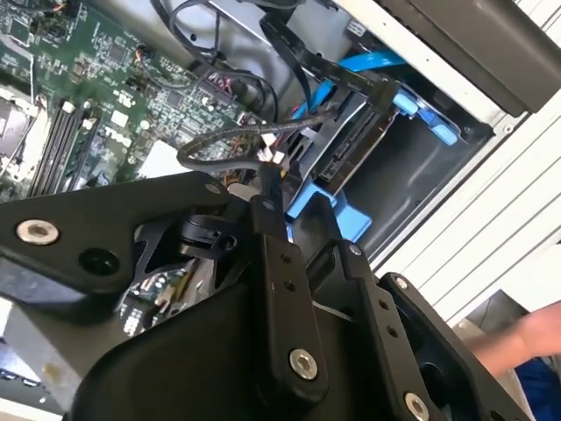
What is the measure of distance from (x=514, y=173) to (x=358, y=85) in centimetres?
32.2

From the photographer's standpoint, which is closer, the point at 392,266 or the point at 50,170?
the point at 50,170

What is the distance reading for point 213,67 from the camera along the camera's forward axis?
0.983 ft

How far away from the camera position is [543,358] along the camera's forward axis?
71.0 cm

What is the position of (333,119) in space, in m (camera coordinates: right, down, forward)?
(0.036, -0.059, 0.230)

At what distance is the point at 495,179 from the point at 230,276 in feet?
1.252

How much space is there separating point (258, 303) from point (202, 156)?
288 millimetres

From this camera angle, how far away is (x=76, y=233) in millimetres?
70

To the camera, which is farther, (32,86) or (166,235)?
(32,86)

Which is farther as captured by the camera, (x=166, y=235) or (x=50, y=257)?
(x=166, y=235)

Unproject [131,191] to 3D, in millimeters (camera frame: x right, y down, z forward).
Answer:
(-39, -5, 91)

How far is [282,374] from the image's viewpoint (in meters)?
0.061

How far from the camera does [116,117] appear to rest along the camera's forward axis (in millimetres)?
330

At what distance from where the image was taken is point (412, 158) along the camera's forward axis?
0.256m

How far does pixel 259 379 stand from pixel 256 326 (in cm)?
1.3

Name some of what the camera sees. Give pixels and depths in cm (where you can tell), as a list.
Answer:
- disk (350,152): 21.2 cm
- looped black wire (223,165)

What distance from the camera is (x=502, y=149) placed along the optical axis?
0.368 meters

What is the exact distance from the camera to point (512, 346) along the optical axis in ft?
2.047
